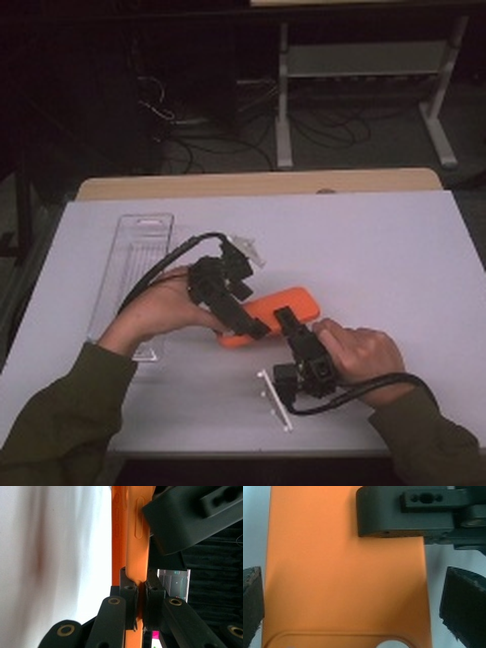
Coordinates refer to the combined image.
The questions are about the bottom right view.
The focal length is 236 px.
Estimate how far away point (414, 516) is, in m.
0.084
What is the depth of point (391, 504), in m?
0.084
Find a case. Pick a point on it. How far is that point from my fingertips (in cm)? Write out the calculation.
Where the fingertips would meet: at (352, 581), depth ≈ 11.4 cm
Case: at (346, 570), depth ≈ 8.5 cm
Ahead = object depth - fingertip depth = 8.5 - 11.4 = -2.9 cm
Right of the fingertips ≈ -0.4 cm
Down from the fingertips ≈ -0.6 cm
Straight-line distance = √(ahead² + right² + down²) = √((-2.9)² + (-0.4)² + (-0.6)²) = 3.0 cm
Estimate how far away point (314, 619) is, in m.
0.083
